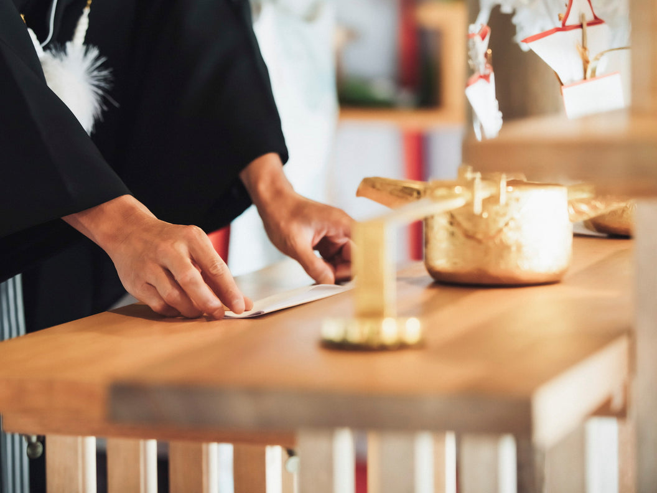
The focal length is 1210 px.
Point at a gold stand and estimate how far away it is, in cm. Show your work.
Location: (383, 278)
Edges: (351, 348), (433, 192)
Size in the image = √((433 − 351)² + (348 − 192)²) = 176 px
Physical size ≈ 14.9 cm
Distance from the camera = focal length × physical size / size in the image = 1210 × 14.9 / 176 = 102.4 cm
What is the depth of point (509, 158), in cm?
92.3
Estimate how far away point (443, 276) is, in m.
1.369
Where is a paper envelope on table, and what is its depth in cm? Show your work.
Location: (290, 299)
Edges: (225, 316), (352, 283)
Size in the image = √((352 − 225)² + (316 − 283)²) = 131 px
Physical size ≈ 14.6 cm
Distance from the camera = focal length × physical size / size in the image = 1210 × 14.6 / 131 = 134.9 cm
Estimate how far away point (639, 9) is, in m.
0.956
